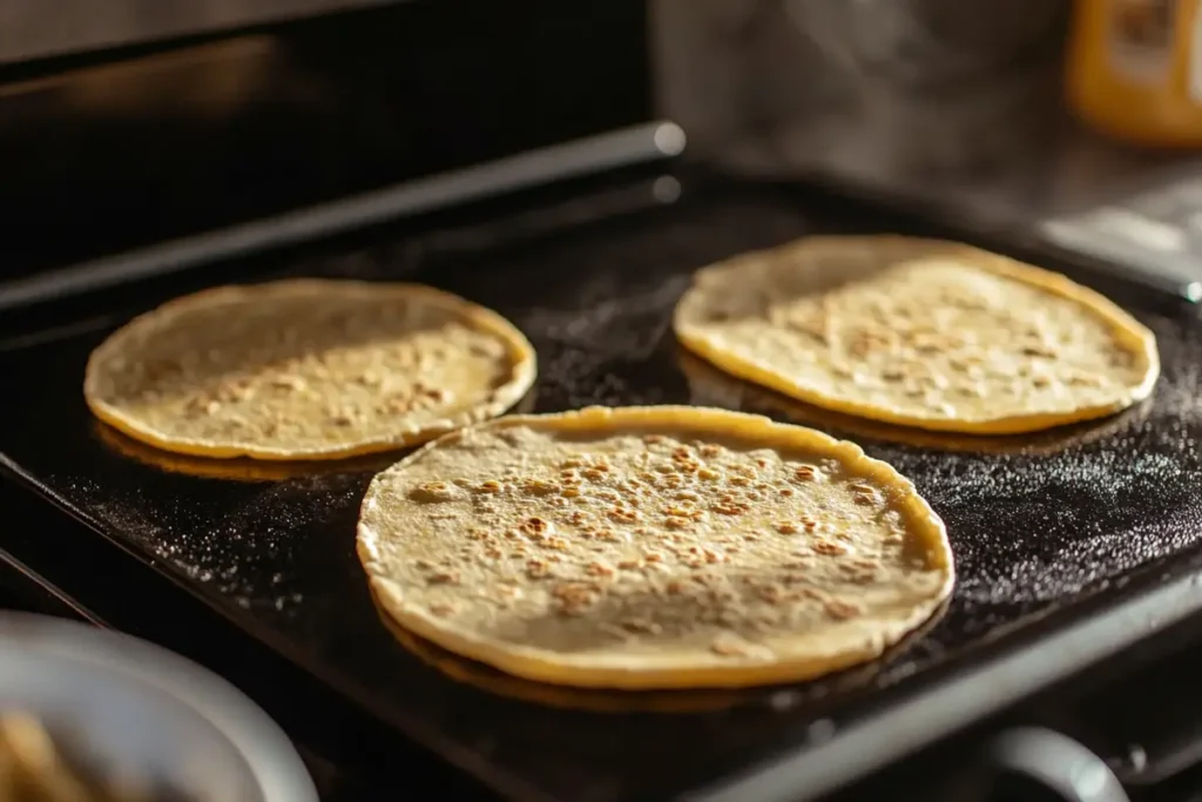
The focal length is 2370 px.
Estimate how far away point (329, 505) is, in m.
0.63
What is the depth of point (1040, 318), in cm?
73.7
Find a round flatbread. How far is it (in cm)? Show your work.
Location: (652, 551)
Edge pixels: (358, 537), (950, 560)
Apparent span = √((950 - 358)² + (560 - 537)²) = 592 px
Real span ≈ 15.0 cm
Depth = focal length × real span / apparent span = 2370 × 15.0 / 592 = 60.1 cm
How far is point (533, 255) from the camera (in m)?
0.80
